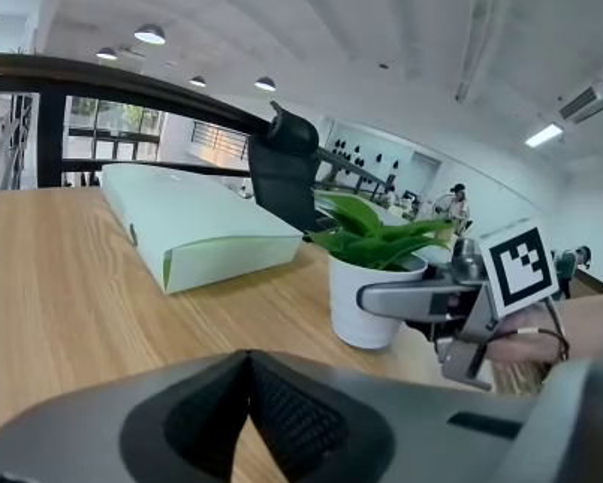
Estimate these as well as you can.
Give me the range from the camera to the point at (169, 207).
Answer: 25.4 cm
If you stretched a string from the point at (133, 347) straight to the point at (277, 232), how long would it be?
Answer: 23.3 cm
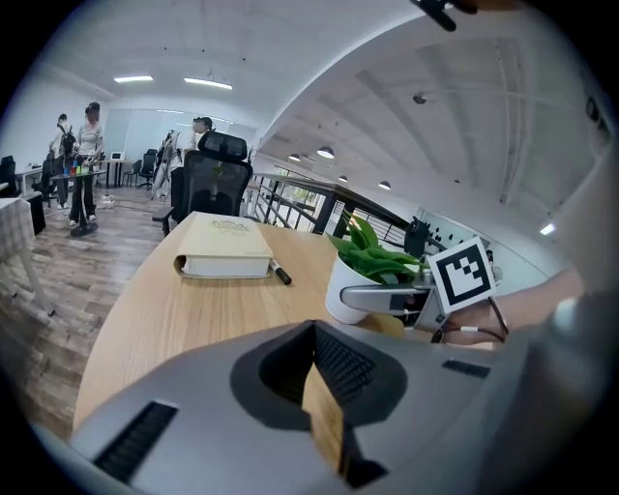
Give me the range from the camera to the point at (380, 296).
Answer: 16.1 cm
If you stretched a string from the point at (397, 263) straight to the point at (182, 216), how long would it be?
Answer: 124.6 cm
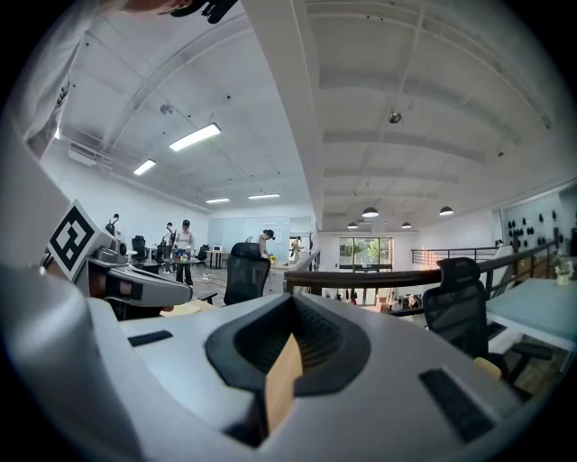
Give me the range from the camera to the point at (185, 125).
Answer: 214.5 cm
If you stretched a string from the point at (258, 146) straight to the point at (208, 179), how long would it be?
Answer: 282.5 cm
